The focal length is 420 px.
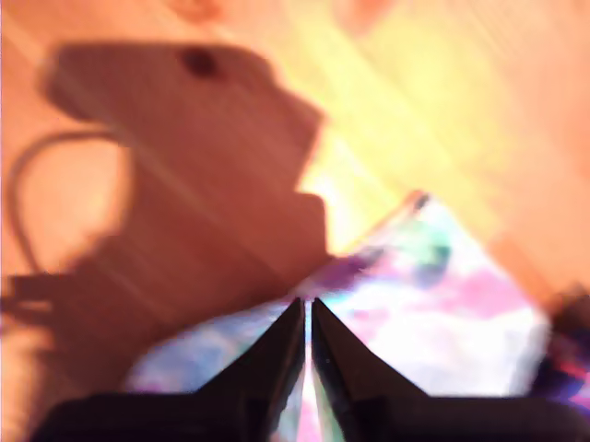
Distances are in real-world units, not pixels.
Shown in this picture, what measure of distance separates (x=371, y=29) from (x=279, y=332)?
139mm

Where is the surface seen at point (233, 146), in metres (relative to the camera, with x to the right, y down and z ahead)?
(-0.028, -0.032, 0.178)

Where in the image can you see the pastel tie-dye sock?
(442, 295)

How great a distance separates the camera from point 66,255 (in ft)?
0.569

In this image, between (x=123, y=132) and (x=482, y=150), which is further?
(x=482, y=150)

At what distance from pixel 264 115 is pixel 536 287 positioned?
0.518 ft

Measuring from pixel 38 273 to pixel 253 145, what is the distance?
0.103m

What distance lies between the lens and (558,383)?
0.639 ft

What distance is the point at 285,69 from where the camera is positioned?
177mm

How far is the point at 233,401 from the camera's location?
57mm

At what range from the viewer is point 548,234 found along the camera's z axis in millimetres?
208

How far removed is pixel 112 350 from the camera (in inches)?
7.14

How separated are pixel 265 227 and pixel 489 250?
10.9cm

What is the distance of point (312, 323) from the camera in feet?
0.376

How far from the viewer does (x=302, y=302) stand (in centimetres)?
12.7

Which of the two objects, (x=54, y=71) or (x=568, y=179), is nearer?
(x=54, y=71)

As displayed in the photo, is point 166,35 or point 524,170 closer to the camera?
point 166,35

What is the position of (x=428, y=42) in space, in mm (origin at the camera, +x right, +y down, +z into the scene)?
(56, -79, 185)
